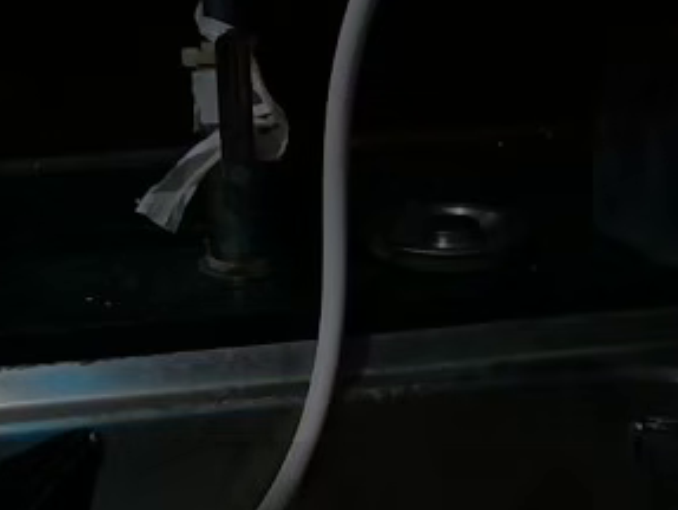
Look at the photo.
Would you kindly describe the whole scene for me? The scene is very dark, with a pale hose or cable curving down through the middle. To its left stands a dark upright pipe with a loose whitish strip around it, and to its right is a round, shiny metal fitting on a dark surface. A metallic ledge crosses the lower part of the photo.
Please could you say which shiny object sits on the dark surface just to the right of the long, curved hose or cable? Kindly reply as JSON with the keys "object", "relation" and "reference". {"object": "round metal fitting", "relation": "to the right of", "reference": "long curved hose or cable"}
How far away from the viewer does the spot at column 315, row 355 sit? Roughly 418 mm.
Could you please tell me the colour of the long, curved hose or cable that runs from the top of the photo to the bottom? It is white, looking light grey in the dim light.
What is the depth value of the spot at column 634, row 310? Roughly 452 mm.
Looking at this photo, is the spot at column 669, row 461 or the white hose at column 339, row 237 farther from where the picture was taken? The white hose at column 339, row 237.
